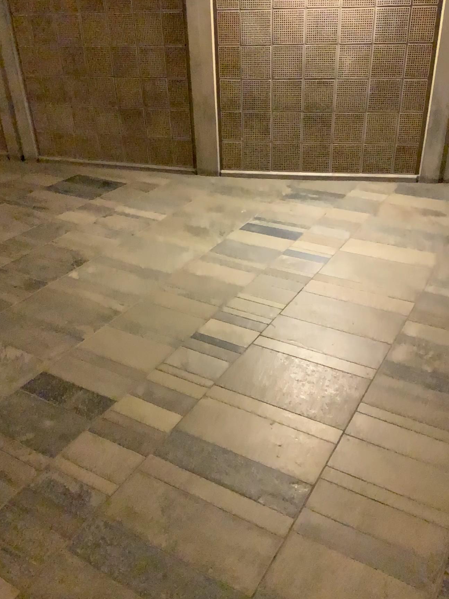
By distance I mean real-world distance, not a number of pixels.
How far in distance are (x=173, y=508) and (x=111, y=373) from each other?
84 centimetres

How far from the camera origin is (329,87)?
4.35m

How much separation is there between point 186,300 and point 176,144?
7.54ft

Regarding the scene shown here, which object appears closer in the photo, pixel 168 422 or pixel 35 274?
pixel 168 422

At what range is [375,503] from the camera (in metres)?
1.86

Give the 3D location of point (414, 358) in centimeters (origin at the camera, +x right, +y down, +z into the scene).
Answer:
(88, 27, 254)

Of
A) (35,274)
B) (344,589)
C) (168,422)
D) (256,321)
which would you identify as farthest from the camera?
(35,274)

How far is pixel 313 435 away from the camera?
2.15m

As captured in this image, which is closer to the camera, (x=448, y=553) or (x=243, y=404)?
(x=448, y=553)

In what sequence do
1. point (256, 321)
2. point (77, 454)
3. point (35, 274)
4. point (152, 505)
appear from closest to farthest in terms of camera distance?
1. point (152, 505)
2. point (77, 454)
3. point (256, 321)
4. point (35, 274)

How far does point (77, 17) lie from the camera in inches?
183

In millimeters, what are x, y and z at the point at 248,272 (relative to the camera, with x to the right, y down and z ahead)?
(147, -165, 3343)

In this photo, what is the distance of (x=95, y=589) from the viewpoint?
166 centimetres

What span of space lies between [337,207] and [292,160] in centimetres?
80

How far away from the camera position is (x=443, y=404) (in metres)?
2.27

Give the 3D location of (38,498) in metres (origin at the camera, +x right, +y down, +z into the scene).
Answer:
(-0.65, 0.69, 1.95)

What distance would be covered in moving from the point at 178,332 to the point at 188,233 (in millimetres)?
1219

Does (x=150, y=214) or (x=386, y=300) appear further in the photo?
(x=150, y=214)

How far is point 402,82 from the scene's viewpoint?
4.22m

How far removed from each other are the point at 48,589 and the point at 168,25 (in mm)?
4130

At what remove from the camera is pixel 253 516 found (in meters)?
1.85

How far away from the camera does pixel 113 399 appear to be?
240 cm

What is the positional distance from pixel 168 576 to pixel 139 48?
416 centimetres
